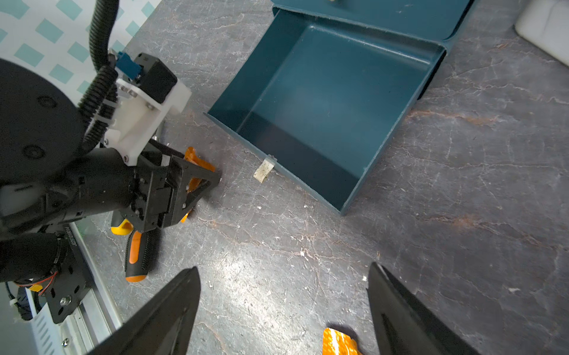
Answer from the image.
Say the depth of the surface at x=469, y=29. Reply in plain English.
The depth is 9.1 inches.

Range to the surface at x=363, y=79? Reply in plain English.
Roughly 9.9 inches from the viewpoint.

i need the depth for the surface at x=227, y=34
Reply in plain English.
The camera is 14.3 inches from the surface at x=227, y=34.

